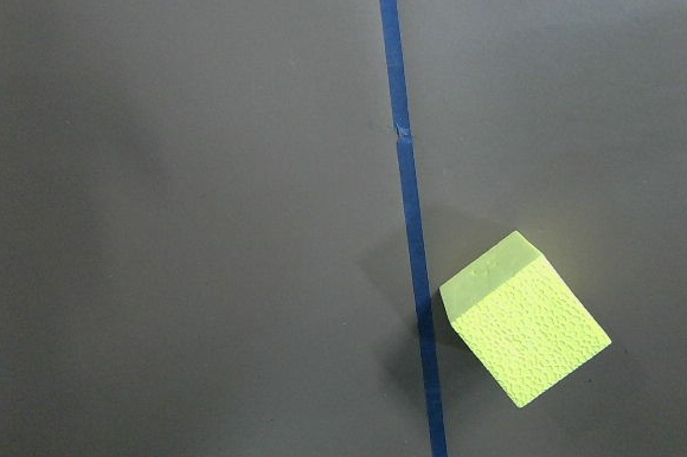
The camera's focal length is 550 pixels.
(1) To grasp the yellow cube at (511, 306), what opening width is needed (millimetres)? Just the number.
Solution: 81
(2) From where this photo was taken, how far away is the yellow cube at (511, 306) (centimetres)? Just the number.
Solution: 28.0
